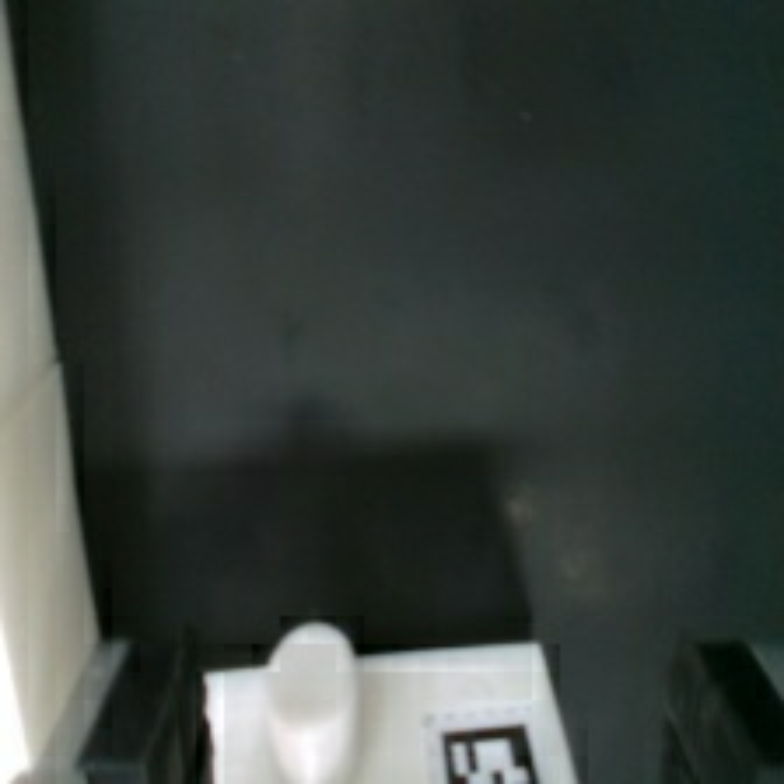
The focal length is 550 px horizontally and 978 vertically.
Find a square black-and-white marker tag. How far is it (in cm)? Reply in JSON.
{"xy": [491, 743], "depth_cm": 12.9}
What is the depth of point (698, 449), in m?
0.139
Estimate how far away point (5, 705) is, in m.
0.110
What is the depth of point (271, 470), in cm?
13.4
